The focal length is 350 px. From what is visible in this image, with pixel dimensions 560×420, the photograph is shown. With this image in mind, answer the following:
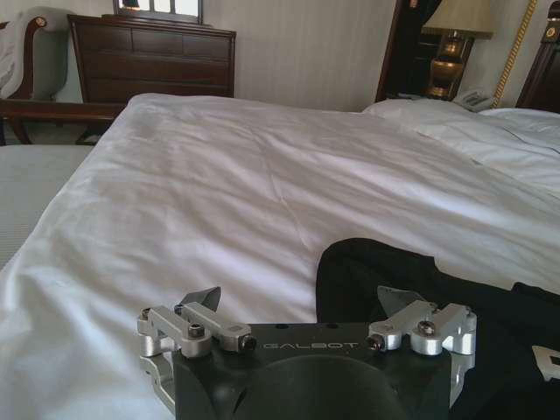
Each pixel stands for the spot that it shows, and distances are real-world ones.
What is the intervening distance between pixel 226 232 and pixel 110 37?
2.612m

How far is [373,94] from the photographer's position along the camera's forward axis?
3.662 m

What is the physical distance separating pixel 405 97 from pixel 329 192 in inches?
105.75

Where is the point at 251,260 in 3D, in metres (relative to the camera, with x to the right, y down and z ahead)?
(-0.041, 0.063, 0.474)

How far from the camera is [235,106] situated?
52.23 inches

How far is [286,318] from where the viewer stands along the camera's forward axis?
0.394 meters

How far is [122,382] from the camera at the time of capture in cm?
29.9

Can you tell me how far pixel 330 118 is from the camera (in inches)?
54.61

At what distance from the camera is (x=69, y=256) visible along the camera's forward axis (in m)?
0.447

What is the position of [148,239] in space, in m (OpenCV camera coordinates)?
(-0.191, 0.036, 0.495)

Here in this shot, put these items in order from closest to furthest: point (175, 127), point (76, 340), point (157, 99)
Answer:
point (76, 340) → point (175, 127) → point (157, 99)

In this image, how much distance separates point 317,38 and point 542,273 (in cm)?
324.6

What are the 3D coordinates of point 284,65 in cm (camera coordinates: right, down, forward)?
(3.4, -144.2, 332.0)

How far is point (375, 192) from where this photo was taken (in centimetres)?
74.9

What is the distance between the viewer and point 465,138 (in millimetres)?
1142

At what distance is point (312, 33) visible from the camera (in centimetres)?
324.5

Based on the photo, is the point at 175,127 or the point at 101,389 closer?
the point at 101,389

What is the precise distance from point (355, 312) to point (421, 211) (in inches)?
14.76

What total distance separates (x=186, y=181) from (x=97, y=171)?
199mm

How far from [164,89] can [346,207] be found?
99.03 inches

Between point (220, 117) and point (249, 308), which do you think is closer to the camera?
point (249, 308)

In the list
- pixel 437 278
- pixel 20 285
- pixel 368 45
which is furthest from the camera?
pixel 368 45

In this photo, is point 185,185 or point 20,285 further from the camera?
point 185,185
